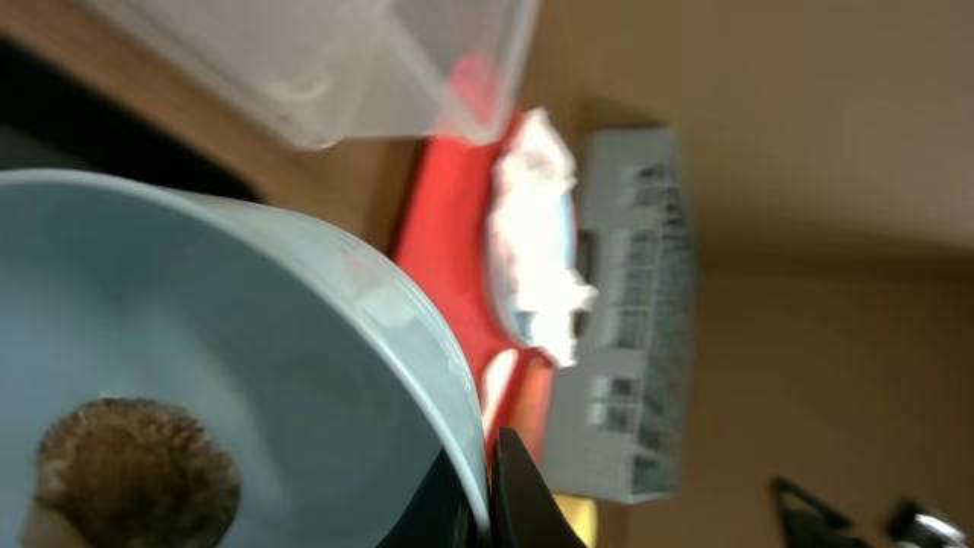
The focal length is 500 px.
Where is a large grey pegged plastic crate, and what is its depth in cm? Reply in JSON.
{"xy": [617, 413], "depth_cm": 55.3}
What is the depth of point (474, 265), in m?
0.409
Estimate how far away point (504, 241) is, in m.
0.384
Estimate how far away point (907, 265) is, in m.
0.880
